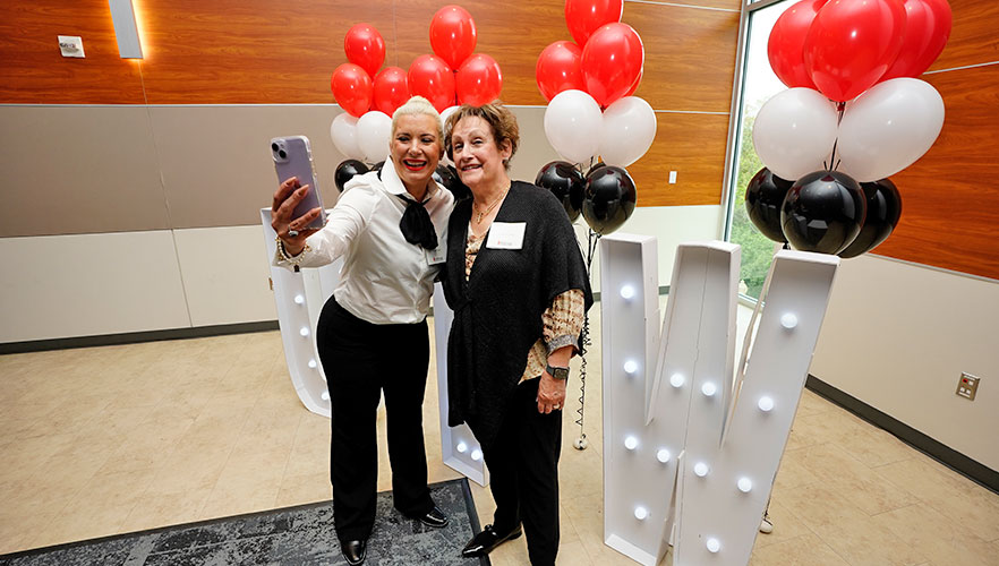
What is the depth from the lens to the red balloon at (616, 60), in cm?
202.0
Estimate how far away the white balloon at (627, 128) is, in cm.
215.6
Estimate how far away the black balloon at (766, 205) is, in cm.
172.5
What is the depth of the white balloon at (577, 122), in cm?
205.9
